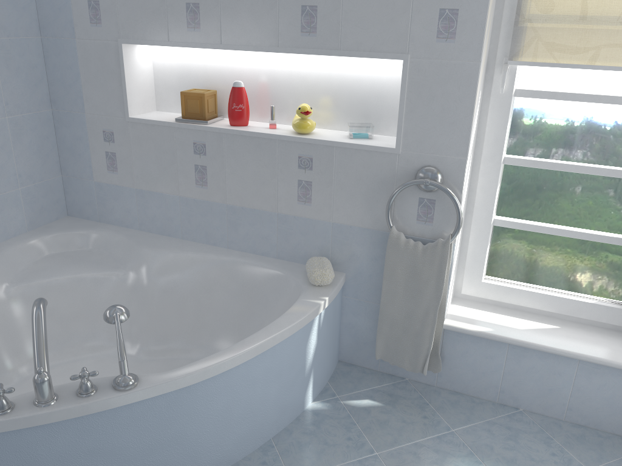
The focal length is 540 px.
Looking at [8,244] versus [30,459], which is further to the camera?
[8,244]

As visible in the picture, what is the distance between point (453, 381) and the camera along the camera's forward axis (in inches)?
89.3

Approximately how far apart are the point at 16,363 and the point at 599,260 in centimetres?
238

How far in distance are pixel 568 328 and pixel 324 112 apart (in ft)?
4.34

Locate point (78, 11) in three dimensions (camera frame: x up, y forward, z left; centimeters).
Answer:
(98, 237, 103)

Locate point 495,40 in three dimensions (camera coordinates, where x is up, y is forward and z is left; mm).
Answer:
(702, 1962, -671)

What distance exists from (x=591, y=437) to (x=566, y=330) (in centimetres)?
41

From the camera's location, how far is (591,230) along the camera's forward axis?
6.72ft

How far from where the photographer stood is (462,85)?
1.86 metres

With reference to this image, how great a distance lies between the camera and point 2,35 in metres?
2.32

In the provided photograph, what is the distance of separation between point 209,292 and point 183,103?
0.84 m

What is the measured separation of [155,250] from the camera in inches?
97.1

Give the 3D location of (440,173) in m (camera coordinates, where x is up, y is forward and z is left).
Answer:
(0.22, 1.99, -0.48)

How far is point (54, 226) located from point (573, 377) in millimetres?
2440

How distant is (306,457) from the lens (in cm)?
192

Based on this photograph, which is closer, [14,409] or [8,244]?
[14,409]

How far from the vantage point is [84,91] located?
251cm

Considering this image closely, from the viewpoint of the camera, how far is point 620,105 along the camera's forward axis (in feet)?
6.15

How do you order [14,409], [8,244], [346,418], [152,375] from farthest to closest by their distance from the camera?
[8,244] → [346,418] → [152,375] → [14,409]

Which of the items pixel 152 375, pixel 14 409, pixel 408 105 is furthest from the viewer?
pixel 408 105

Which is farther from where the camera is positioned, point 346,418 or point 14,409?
point 346,418

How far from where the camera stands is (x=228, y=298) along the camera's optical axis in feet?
7.90

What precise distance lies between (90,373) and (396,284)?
1.16 metres
